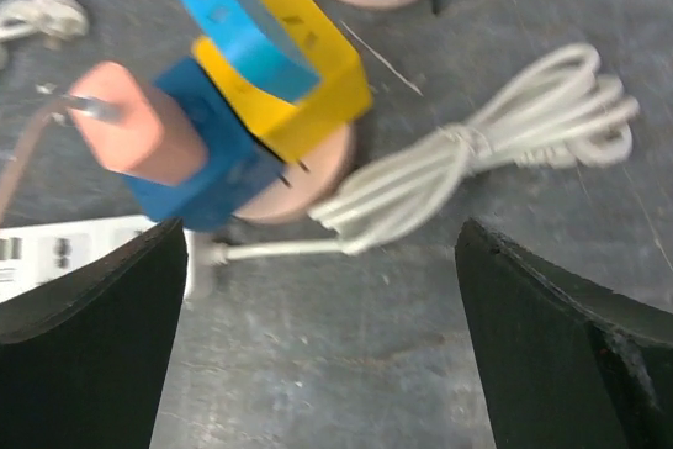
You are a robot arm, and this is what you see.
<question>Which way should the gripper move sideways to back away from the white power strip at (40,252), right or left, from the camera's view?</question>
<answer>Right.</answer>
<question>Copying the photo's arrangement of the yellow cube socket at (291,126) and the white power strip onto a shelf, which side would the white power strip occupy, left or right?</question>
<answer>Left.</answer>
<question>A horizontal line sweeps up the photo from the bottom edge. Which of the yellow cube socket at (291,126) or the white power strip does it touch first?</question>
<answer>The white power strip.</answer>
<question>Towing the blue cube socket at (222,3) and the white power strip away from the lens together, is the white power strip the trailing one?</question>
<answer>No.</answer>
<question>Imagine walking toward the camera from a point far beyond both objects along its line of sight. Which would you reach second, the white power strip or the blue cube socket at (222,3)?</question>
<answer>The blue cube socket.</answer>
